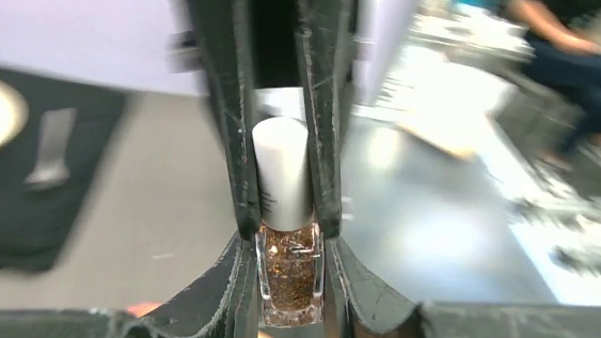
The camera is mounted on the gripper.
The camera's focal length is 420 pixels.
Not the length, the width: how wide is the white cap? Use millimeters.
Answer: 13mm.
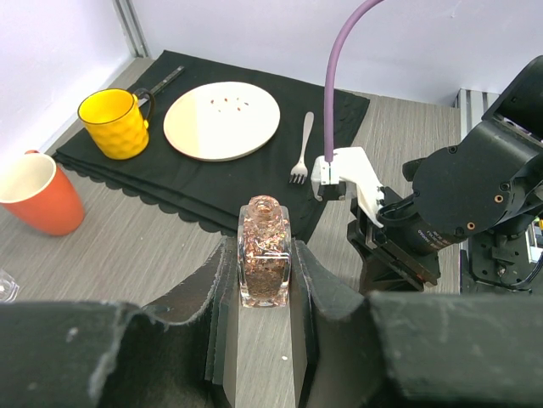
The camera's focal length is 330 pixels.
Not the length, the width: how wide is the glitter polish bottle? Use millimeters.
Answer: 19mm.
